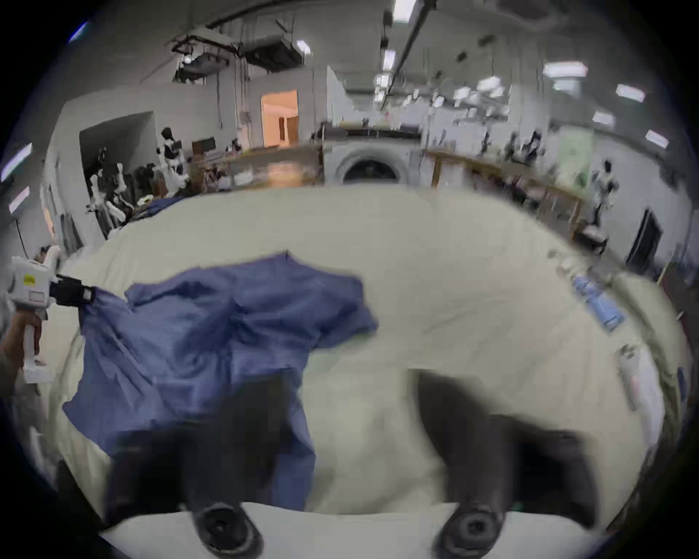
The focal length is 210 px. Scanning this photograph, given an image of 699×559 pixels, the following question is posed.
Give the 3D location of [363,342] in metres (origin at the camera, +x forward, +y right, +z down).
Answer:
(0.180, 0.013, 0.056)

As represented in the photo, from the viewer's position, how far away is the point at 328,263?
263mm

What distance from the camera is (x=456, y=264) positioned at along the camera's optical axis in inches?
9.63

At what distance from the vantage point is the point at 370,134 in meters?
0.99

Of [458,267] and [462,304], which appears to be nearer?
[462,304]

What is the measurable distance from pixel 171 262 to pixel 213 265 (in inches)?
5.47

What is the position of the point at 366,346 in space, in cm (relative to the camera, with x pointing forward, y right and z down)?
(17.7, 1.5, 5.9)

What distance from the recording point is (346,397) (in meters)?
0.14

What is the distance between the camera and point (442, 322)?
0.615ft

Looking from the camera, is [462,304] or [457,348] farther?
[462,304]

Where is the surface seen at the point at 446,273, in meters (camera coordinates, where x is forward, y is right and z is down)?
(0.235, 0.117, -0.007)

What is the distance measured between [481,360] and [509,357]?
34mm

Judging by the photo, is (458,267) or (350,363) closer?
(350,363)

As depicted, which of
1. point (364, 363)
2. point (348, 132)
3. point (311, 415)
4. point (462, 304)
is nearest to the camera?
point (311, 415)

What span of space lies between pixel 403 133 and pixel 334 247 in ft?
3.51

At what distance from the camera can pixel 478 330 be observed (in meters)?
0.18

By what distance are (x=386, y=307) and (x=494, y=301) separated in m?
0.13

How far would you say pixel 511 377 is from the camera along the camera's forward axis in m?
0.14

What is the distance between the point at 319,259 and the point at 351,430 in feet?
0.67

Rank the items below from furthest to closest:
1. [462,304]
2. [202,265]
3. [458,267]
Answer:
[202,265] > [458,267] > [462,304]

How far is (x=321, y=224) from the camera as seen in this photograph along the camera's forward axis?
34.1cm

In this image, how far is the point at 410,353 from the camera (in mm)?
167

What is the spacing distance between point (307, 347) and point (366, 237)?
18.6 cm
